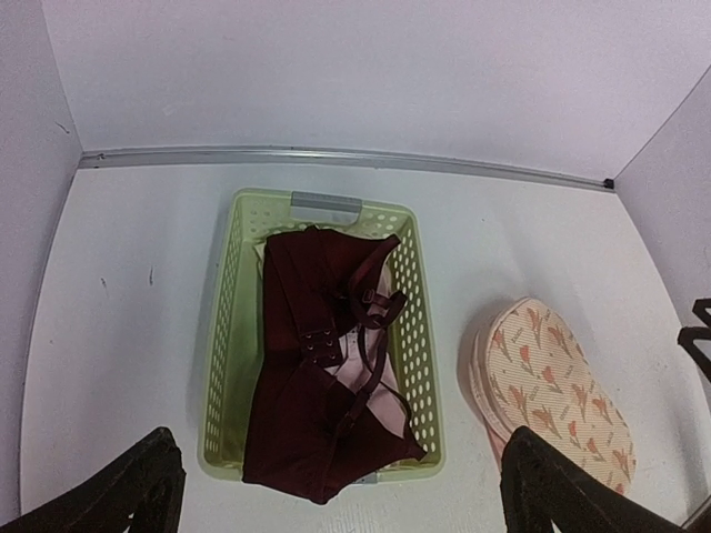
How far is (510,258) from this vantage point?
54.7 cm

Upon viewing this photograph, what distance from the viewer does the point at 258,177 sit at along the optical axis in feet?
1.73

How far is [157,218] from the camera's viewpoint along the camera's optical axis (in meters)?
0.45

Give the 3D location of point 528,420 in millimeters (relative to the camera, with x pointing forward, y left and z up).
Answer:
(379, -210, -184)

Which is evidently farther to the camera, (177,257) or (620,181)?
(620,181)

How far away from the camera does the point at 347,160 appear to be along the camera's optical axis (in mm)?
586

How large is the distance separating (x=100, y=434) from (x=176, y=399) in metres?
0.09

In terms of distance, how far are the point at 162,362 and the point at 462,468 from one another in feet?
1.14

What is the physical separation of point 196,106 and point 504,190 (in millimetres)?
528

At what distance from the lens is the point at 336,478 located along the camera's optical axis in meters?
0.26

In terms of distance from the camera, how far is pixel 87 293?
0.38 meters

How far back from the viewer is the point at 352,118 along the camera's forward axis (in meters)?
0.55

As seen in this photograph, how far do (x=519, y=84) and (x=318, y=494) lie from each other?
614mm

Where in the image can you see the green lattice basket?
(227,334)

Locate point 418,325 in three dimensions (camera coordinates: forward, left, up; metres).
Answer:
(0.376, -0.073, -0.066)

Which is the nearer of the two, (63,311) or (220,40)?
(63,311)

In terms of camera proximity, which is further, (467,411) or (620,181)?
(620,181)

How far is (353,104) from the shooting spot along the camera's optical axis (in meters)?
0.53
